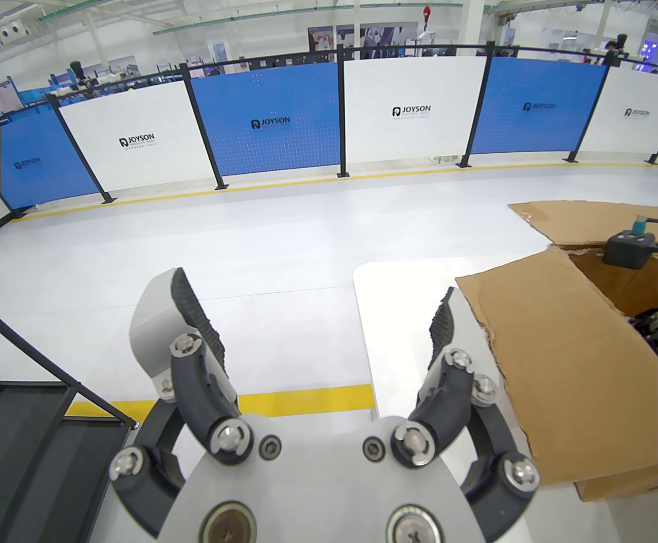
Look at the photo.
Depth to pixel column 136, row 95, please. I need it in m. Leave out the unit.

2.13

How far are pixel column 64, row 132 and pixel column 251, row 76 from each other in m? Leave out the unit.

1.99

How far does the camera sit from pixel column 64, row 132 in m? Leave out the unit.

2.24

